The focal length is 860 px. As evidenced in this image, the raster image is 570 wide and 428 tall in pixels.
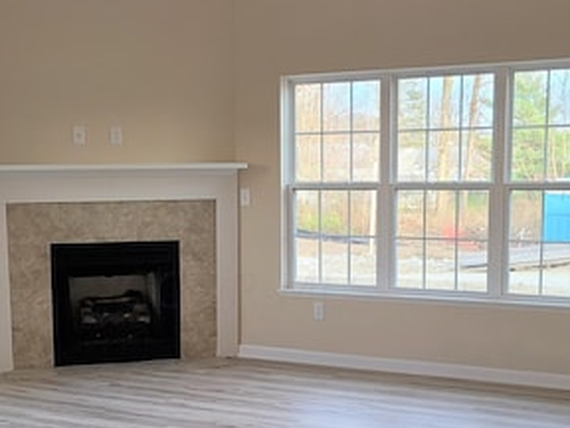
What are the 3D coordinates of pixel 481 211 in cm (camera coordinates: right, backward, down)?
(125, -553, -1)

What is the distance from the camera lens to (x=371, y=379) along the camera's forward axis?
18.2 feet

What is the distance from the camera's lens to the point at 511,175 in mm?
5414

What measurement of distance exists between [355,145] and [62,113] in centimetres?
200

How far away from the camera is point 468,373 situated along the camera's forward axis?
18.1 ft

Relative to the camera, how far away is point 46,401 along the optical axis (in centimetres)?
500

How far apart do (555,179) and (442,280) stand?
0.95 m

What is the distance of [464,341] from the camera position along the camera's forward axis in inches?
218

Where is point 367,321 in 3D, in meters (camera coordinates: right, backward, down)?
(0.56, -5.80, 0.74)

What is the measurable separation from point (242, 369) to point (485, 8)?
2.77 metres

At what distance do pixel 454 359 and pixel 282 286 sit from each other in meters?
1.30

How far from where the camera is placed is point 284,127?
235 inches

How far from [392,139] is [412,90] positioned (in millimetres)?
338

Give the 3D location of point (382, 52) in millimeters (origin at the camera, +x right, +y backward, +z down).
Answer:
(620, -5614, -1020)

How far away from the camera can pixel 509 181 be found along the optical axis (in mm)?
5414

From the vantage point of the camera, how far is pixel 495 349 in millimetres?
5463

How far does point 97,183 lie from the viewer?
5.86m

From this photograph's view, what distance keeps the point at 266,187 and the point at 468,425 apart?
89.7 inches
